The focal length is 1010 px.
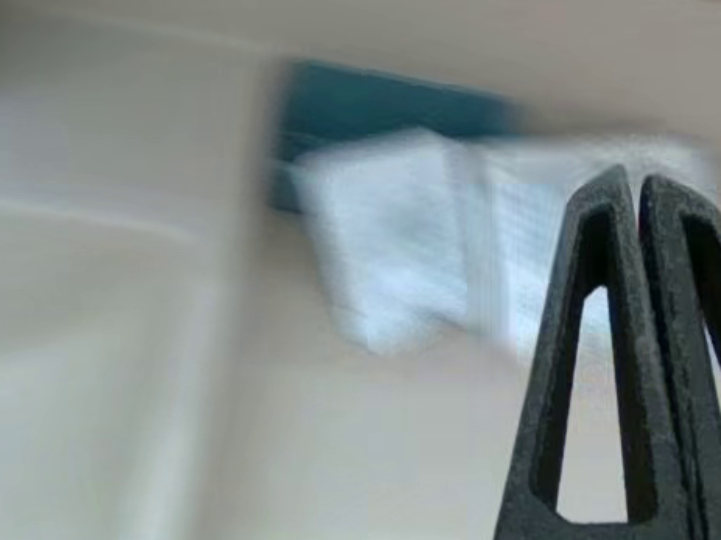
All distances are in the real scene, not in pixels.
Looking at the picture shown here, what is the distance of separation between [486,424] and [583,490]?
5.2 cm

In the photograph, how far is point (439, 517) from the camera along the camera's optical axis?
41.6 cm

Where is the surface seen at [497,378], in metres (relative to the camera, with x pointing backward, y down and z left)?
(-0.456, 0.050, -0.063)

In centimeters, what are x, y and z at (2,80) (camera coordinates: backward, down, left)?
(-44.9, -7.9, 14.4)

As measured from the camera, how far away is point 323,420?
436mm

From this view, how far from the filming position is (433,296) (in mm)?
460

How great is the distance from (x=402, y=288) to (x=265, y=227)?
0.07 metres

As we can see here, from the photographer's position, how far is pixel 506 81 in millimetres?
480

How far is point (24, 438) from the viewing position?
1.437ft

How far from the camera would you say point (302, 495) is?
41.7 centimetres

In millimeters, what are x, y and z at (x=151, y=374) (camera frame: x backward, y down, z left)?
(-394, 39, 75)

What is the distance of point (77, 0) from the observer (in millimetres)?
474

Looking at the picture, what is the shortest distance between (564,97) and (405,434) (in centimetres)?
18.2

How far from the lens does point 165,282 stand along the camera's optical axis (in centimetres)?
41.4

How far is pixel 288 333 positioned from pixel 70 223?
102 millimetres

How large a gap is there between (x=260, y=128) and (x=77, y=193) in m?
0.08

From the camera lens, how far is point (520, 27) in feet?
1.50

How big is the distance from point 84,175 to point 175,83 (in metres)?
0.06
